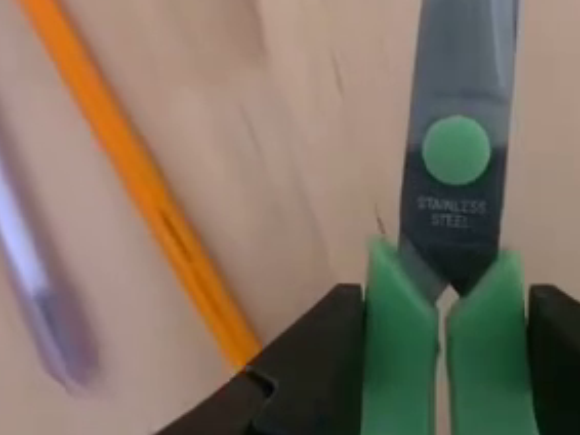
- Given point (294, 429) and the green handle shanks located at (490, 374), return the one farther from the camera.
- The green handle shanks located at (490, 374)
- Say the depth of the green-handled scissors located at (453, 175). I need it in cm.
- 9.8 centimeters
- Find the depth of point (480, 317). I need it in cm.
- 9.8 centimeters
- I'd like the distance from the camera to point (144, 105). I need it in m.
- 0.163 meters
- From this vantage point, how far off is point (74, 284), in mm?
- 167 millimeters
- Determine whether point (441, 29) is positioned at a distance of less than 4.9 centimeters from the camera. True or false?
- False
